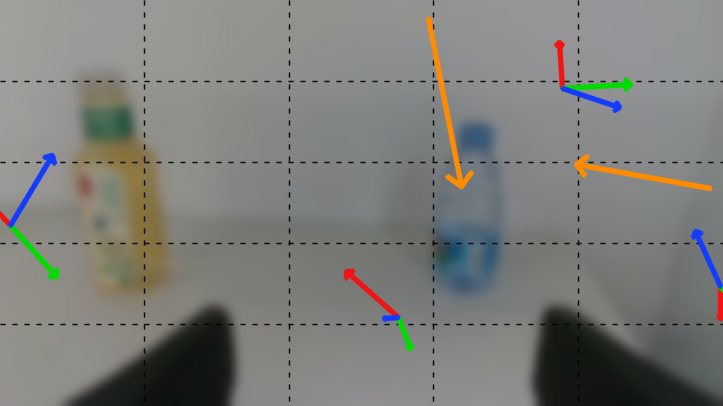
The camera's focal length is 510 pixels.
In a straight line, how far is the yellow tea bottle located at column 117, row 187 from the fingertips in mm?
396 mm
